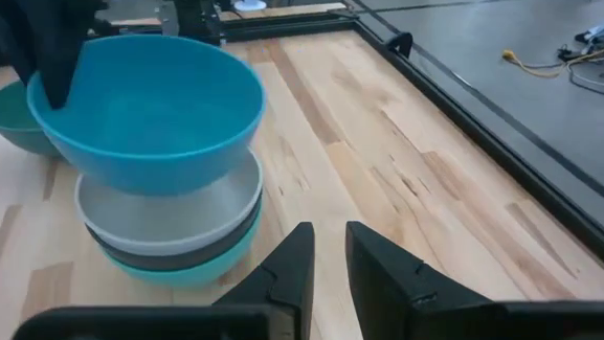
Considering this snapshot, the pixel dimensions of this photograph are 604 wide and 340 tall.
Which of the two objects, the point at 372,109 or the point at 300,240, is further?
the point at 372,109

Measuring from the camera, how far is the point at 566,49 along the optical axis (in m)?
2.822

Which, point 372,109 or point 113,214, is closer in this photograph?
point 113,214

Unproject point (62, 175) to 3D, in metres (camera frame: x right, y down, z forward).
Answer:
(-0.309, 0.007, 0.429)

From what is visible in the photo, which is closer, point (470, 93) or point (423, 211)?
point (423, 211)

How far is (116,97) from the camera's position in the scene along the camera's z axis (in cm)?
27.0

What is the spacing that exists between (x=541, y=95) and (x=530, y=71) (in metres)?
0.341

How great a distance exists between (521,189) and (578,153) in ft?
6.402

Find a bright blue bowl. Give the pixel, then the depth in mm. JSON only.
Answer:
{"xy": [150, 102], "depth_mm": 285}

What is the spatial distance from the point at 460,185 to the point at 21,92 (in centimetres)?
60.3

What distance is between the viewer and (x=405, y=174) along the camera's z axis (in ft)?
1.513

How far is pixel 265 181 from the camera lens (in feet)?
1.442

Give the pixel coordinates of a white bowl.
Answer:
(171, 209)

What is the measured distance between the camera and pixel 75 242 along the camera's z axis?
0.361 metres

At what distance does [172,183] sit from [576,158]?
2321 millimetres

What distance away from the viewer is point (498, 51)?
110.78 inches

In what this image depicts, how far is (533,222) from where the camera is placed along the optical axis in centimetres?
41.1

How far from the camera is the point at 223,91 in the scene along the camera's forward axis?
0.905 ft

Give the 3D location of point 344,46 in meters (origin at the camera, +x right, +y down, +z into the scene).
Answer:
(0.093, -0.267, 0.741)
